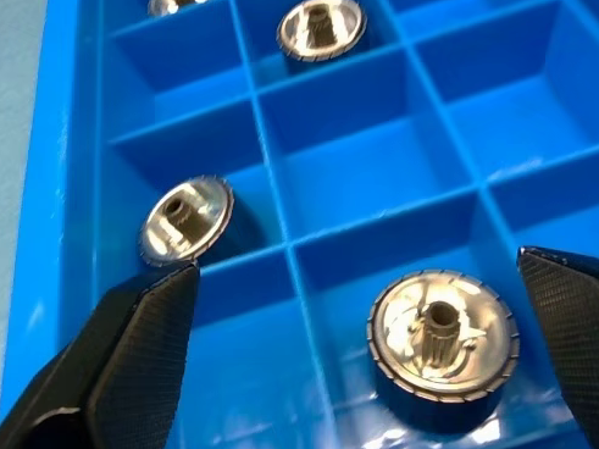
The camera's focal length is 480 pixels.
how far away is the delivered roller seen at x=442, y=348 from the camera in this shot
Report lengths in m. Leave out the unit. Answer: 0.111
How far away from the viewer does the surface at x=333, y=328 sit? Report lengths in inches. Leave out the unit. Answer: 5.7
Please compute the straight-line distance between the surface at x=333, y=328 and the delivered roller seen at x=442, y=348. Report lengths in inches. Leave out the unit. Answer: 1.6
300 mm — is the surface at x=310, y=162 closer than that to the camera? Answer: yes
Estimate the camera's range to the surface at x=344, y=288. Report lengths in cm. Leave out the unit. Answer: 14.9
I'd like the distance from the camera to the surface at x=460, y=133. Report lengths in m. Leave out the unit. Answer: 0.167
